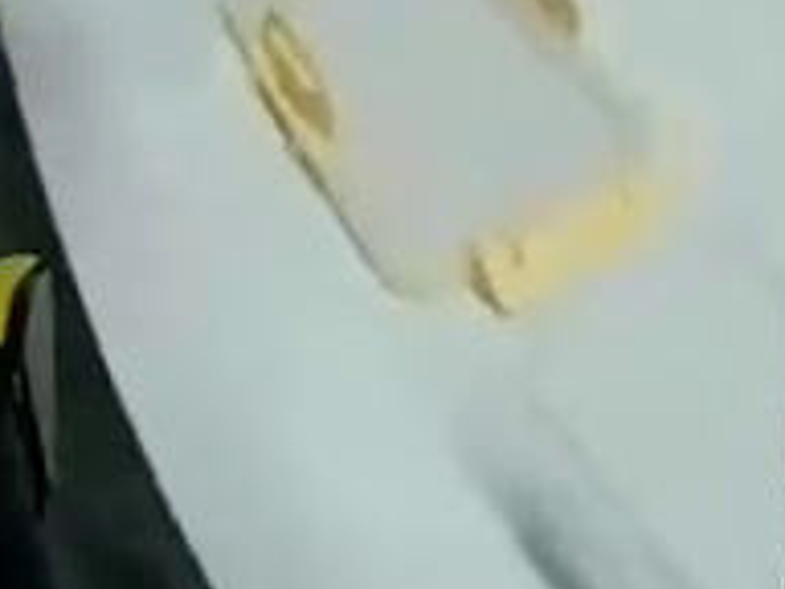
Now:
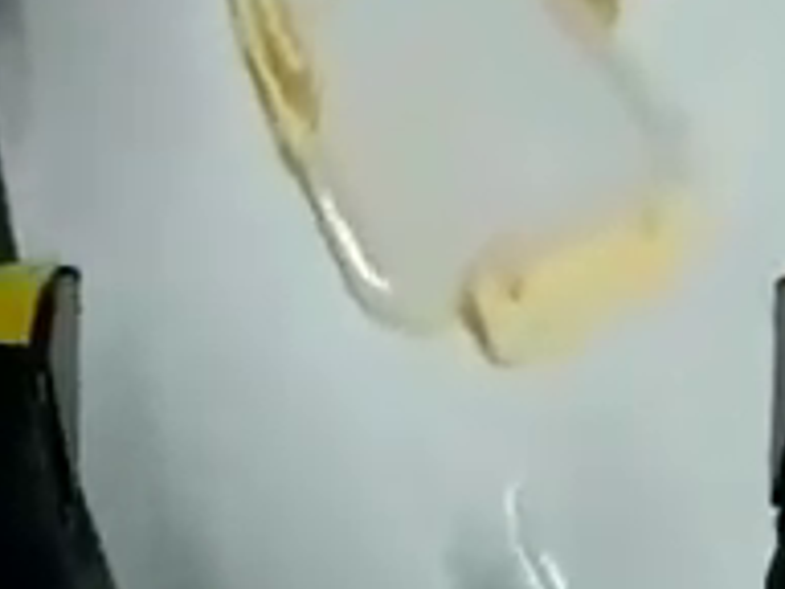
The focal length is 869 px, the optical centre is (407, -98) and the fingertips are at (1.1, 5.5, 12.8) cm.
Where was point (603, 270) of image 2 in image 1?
[591, 233]
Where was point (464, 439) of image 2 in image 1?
[480, 379]
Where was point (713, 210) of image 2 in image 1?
[684, 180]
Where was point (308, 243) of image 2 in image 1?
[330, 234]
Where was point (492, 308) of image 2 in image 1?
[499, 273]
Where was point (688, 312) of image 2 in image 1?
[676, 262]
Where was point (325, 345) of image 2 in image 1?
[349, 318]
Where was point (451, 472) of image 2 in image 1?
[471, 407]
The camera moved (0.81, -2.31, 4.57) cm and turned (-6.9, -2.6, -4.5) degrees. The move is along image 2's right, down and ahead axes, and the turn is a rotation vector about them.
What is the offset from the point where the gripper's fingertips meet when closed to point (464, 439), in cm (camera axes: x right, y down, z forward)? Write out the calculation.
Same point in image 1: (480, 379)
Lens distortion: too large to triangulate
Estimated depth ~ 18.1 cm
Right of the camera ~ 1.4 cm
Down from the camera ~ 13.0 cm
From the fingertips = (right, down, depth) - fingertips = (1.4, 13.0, 18.1) - (1.1, 5.5, 12.8) = (0.3, 7.5, 5.3) cm
Would the fingertips close on that exact spot? no
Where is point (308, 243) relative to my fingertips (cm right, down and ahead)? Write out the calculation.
Same point in image 1: (330, 234)
Lens distortion: significant, but it mostly cancels in the depth
With the camera's turn undone = (330, 234) rotated by (6.9, 2.6, 4.5) degrees = (351, 113)
Shift in y = 113 - 243 = -130 px
Pixels from centre = 113 - (-98) = 211 px
Depth = (focal length * move down - pixels from centre * move ahead) / shift = (869 * (-2.31) - 211 * 4.57) / (-130) = (-2007.39 - 964.27) / (-130) = -2971.66 / (-130) = 22.9 cm
Right of the camera ~ -2.7 cm
Down from the camera ~ 9.5 cm
From the fingertips = (right, down, depth) - fingertips = (-2.7, 9.5, 22.9) - (1.1, 5.5, 12.8) = (-3.8, 4.0, 10.1) cm
Would the fingertips close on that exact spot? no
